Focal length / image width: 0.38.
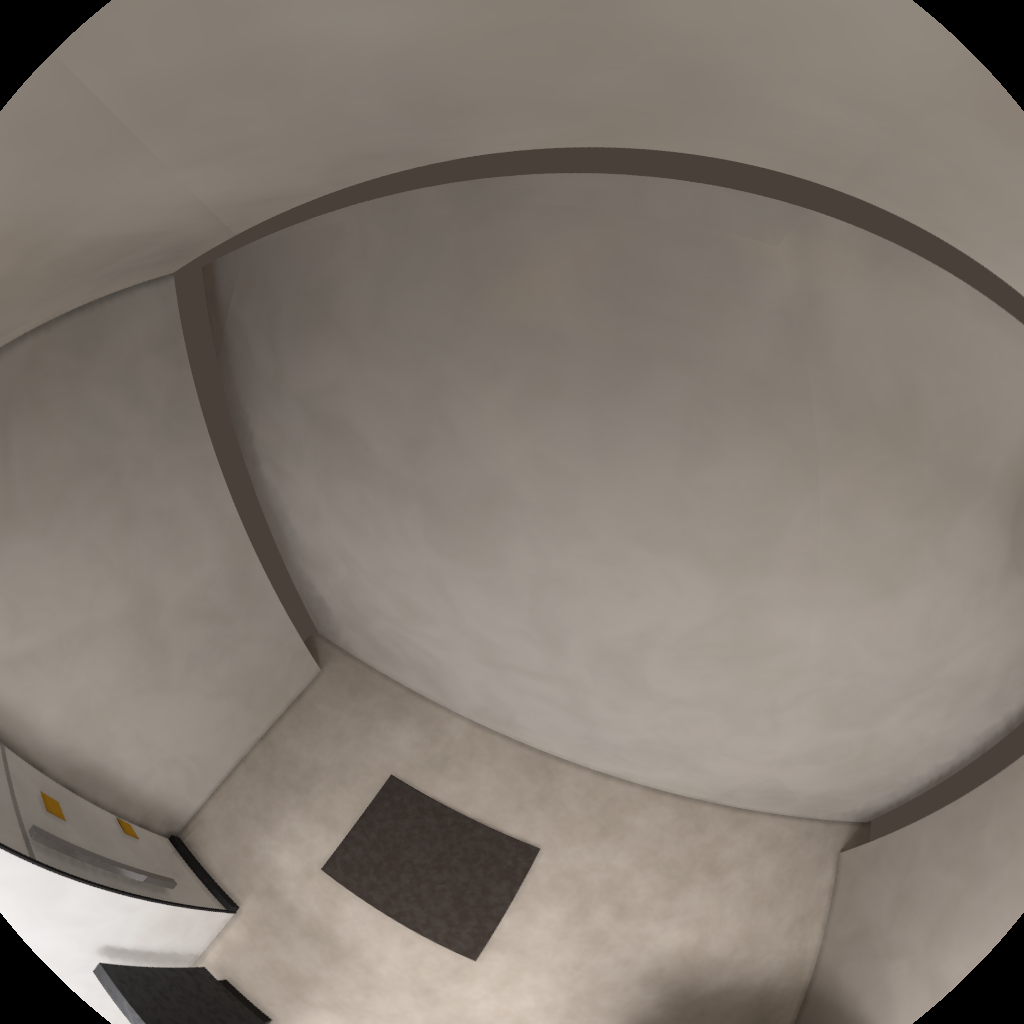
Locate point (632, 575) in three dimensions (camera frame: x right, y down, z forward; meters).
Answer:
(0.355, 0.187, 1.108)

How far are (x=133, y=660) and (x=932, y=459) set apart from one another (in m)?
2.974

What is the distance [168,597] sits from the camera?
1341 millimetres

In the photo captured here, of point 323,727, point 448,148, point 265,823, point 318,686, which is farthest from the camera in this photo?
point 318,686

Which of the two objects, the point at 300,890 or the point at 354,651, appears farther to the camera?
the point at 354,651

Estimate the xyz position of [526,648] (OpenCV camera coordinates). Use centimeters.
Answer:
(6.0, 56.4, 155.2)

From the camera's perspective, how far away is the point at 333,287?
1.008m

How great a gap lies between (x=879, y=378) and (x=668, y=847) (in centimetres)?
245.7

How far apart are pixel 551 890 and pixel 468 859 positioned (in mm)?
493

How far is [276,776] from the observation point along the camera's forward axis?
71.17 inches

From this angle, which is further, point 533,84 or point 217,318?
point 217,318

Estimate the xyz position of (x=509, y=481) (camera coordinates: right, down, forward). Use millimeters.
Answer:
(-7, -88, 1125)

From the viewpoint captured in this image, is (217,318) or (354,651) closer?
(217,318)

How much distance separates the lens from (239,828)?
1442 millimetres

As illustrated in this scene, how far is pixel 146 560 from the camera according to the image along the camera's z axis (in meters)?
1.209

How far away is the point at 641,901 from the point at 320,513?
2712mm

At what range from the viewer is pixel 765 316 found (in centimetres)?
60.3

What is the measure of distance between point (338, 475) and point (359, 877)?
7.164 ft

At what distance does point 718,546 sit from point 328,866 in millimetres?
2531

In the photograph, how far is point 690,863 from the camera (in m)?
1.444

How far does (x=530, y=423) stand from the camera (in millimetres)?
992

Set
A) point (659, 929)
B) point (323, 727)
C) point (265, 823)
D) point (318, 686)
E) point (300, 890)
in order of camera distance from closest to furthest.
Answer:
1. point (659, 929)
2. point (300, 890)
3. point (265, 823)
4. point (323, 727)
5. point (318, 686)

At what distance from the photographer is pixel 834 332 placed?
0.541m
